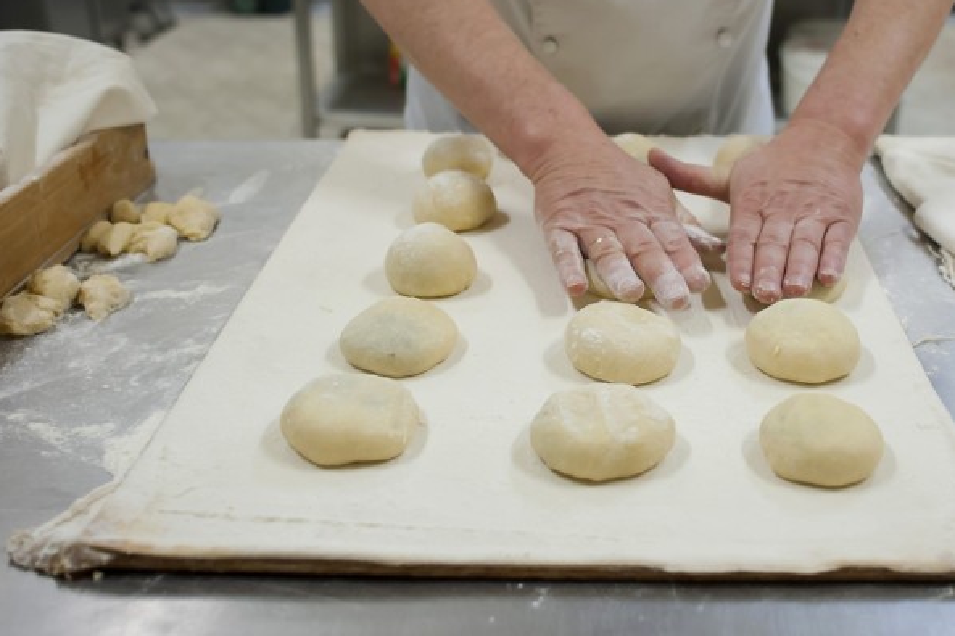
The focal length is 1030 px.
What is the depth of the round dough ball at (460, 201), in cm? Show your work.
Edges: (412, 205), (497, 205)
True size ≈ 10.3 cm
Size in pixels = 497 - 412 = 85 px
Distance = focal length * true size / size in pixels = 1030 * 10.3 / 85 = 124.8 cm
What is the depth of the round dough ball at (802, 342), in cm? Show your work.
Edges: (744, 342), (860, 342)
True size ≈ 10.9 cm
Size in pixels = 860 - 744 = 116 px
Distance = focal length * true size / size in pixels = 1030 * 10.9 / 116 = 96.8 cm
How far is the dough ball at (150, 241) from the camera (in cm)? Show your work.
Edges: (129, 243), (178, 243)
True size ≈ 5.8 cm
Size in pixels = 178 - 129 = 49 px
Distance = focal length * true size / size in pixels = 1030 * 5.8 / 49 = 121.9 cm
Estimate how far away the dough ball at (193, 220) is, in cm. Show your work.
Edges: (171, 208), (215, 230)
True size ≈ 6.1 cm
Size in pixels = sqrt((215 - 171)^2 + (230 - 208)^2) = 49 px
Distance = focal length * true size / size in pixels = 1030 * 6.1 / 49 = 128.2 cm
